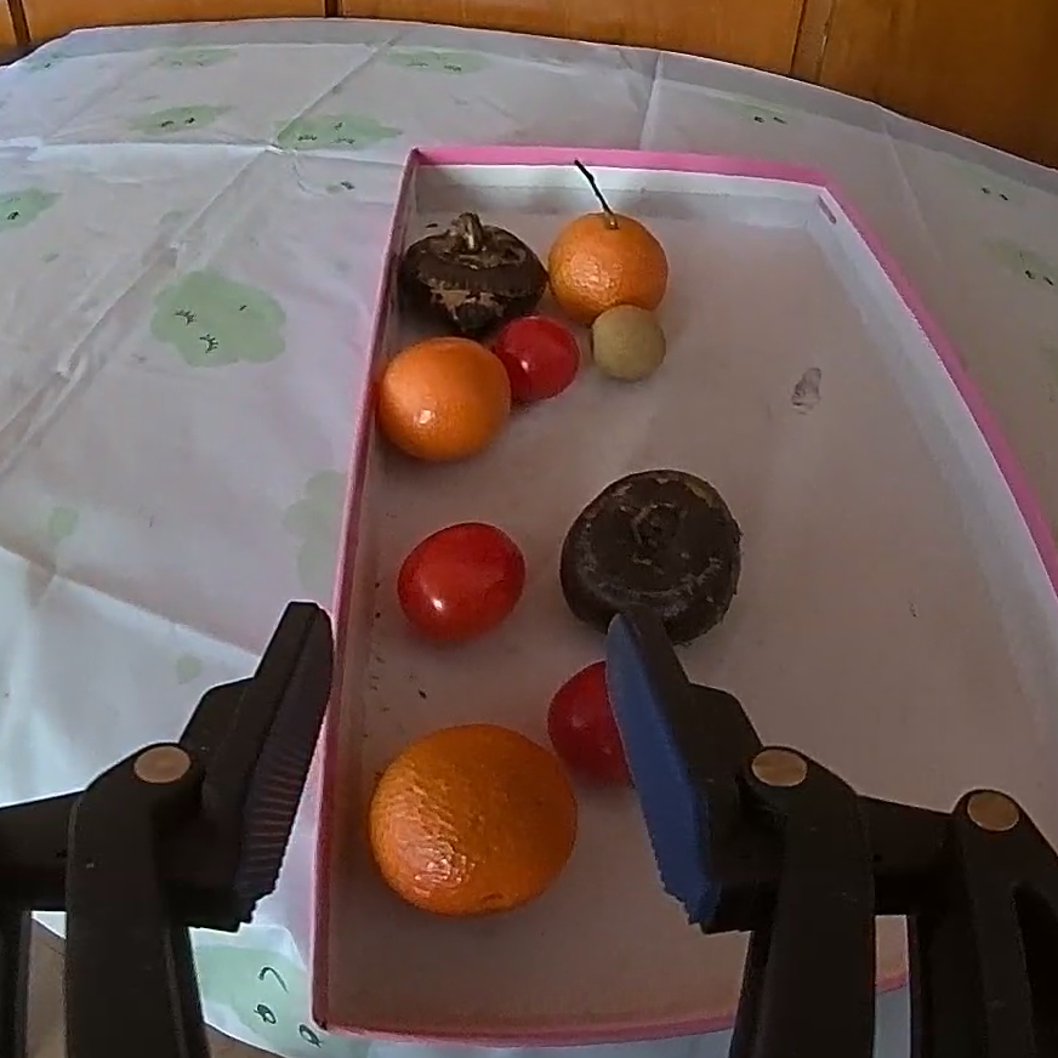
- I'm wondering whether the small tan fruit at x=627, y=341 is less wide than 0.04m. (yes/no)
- yes
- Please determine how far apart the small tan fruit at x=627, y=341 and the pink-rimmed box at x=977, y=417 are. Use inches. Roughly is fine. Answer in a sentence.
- The distance of the small tan fruit at x=627, y=341 from the pink-rimmed box at x=977, y=417 is about 5in.
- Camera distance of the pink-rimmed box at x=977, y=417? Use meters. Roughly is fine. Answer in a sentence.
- The z-distance from the camera to the pink-rimmed box at x=977, y=417 is 0.19m.
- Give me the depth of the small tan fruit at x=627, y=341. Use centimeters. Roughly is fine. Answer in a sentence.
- The distance from the camera to the small tan fruit at x=627, y=341 is 22cm.
